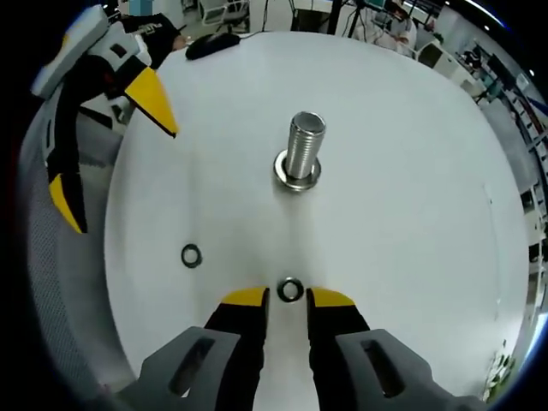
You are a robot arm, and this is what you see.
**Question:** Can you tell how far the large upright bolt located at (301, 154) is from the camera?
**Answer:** 4.0 inches.

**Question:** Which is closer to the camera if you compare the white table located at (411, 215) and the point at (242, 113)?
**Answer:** The white table located at (411, 215).

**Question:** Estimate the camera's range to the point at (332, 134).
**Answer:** 6.5 inches.

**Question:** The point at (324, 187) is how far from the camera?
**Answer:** 5.8 inches.

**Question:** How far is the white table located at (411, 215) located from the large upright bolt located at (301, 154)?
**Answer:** 5.0 inches.

